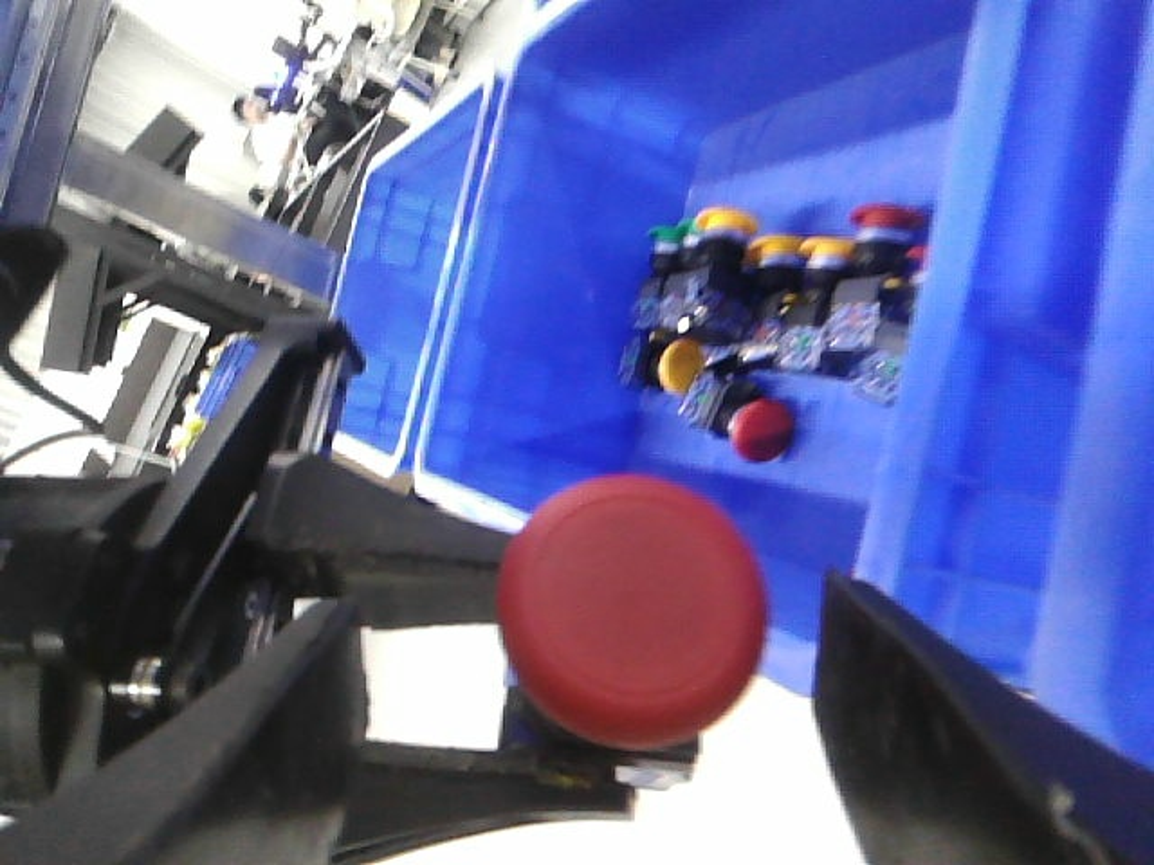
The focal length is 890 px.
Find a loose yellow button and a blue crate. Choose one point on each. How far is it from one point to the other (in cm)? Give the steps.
Loose yellow button: at (684, 368), depth ≈ 59.1 cm
Blue crate: at (540, 271), depth ≈ 63.3 cm
Gap across the image ≈ 12.1 cm
Depth gap = 63.3 - 59.1 = 4.2 cm
Distance = sqrt(gap across the image^2 + depth gap^2) = sqrt(12.1^2 + 4.2^2) = 12.8 cm
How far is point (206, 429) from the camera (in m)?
0.184
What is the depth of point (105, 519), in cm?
15.6
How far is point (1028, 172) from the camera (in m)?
0.241
